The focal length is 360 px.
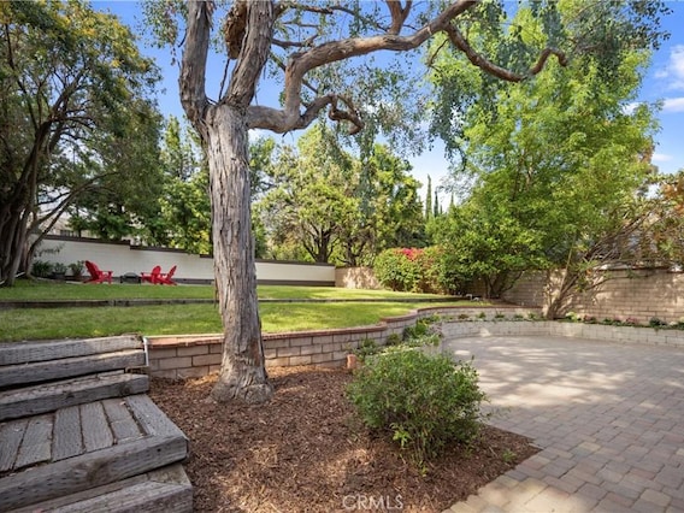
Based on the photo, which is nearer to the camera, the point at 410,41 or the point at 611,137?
the point at 410,41

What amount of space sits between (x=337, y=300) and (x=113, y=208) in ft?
33.5

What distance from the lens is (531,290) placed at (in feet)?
37.7

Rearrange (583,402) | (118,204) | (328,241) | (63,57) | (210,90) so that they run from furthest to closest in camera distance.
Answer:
1. (328,241)
2. (118,204)
3. (63,57)
4. (583,402)
5. (210,90)

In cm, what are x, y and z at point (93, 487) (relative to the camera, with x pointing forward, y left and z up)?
(173, 124, -115)

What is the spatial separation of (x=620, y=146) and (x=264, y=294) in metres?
9.95

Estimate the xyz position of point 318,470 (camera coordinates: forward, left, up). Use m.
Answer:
(2.19, 0.15, -1.31)

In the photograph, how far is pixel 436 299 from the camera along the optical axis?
37.6 ft

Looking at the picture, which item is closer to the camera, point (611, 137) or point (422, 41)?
point (422, 41)

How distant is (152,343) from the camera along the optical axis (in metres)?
3.19

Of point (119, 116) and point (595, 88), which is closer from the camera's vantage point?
point (595, 88)

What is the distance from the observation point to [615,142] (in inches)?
407

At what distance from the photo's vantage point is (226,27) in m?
3.45

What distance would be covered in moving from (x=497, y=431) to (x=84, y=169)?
1265 cm

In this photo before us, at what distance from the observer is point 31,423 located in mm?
2188

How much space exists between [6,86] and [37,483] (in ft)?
28.2

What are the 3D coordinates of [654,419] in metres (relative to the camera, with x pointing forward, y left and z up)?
(3.64, -3.04, -1.59)

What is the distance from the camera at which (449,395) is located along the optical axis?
7.98 feet

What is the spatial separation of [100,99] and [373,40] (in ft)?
19.8

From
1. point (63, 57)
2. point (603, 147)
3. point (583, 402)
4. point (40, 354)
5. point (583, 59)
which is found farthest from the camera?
point (603, 147)

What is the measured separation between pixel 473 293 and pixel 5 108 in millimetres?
13581

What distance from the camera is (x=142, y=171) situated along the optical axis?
30.2 ft

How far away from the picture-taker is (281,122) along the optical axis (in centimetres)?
354
